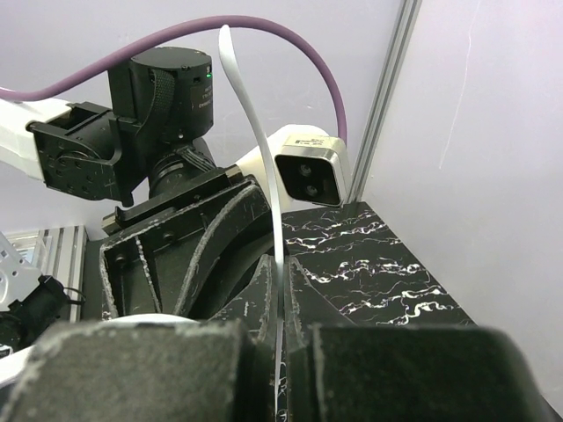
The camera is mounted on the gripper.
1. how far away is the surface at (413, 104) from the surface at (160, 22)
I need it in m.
about 0.552 meters
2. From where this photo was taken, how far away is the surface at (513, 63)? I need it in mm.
about 562 millimeters
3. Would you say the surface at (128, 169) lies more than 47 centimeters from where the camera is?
nope
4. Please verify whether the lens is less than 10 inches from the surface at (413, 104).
nope
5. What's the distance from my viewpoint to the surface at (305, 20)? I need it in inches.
about 27.3 inches
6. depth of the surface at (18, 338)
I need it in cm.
about 46.2 centimeters
